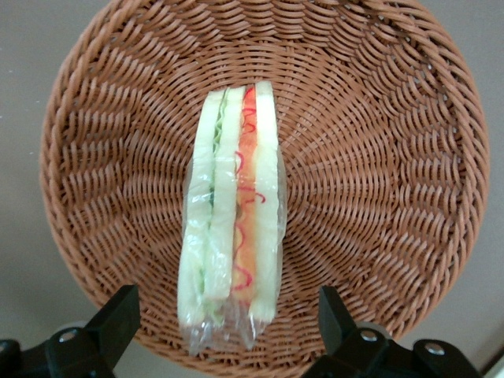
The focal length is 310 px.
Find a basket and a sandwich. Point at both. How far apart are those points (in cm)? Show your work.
Basket: pixel (378, 157), depth ≈ 22.9 cm
Sandwich: pixel (233, 228), depth ≈ 15.1 cm
Gap in the image plane ≈ 11.3 cm
Depth gap = 22.9 − 15.1 = 7.8 cm
Total distance = √(gap in the image plane² + depth gap²) = √(11.3² + 7.8²) = 13.7 cm
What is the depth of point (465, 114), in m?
0.175
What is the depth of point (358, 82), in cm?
22.1
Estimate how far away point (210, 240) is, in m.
0.148
